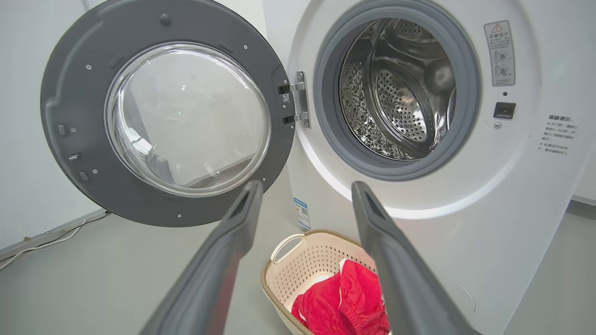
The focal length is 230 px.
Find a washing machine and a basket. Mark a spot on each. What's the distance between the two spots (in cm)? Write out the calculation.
Washing machine: pixel (416, 97), depth ~ 64.0 cm
Basket: pixel (307, 265), depth ~ 57.5 cm
Gap across the image ~ 55.3 cm
Depth gap = 64.0 - 57.5 = 6.5 cm
Straight-line distance = sqrt(gap across the image**2 + depth gap**2) = sqrt(55.3**2 + 6.5**2) = 55.7 cm
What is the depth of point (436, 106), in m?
0.612
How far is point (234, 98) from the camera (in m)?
0.426
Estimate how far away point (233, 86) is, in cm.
41.8
